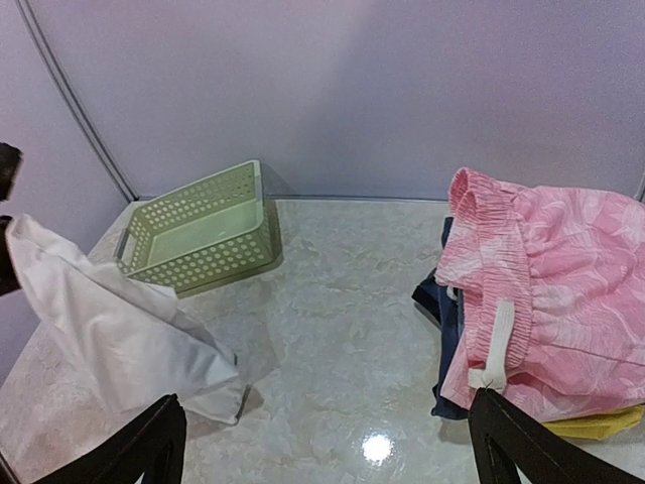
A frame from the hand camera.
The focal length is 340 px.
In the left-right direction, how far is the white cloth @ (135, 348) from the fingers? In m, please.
Approximately 0.171 m to the left.
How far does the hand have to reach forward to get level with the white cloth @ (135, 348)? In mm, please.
About 142 mm.
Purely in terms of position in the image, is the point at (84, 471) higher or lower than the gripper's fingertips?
In the image, the point at (84, 471) appears lower than the gripper's fingertips.
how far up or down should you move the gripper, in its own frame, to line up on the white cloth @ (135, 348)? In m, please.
Shift 0.114 m down.
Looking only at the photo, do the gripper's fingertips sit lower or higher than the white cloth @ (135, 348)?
In the photo, the gripper's fingertips appear lower than the white cloth @ (135, 348).
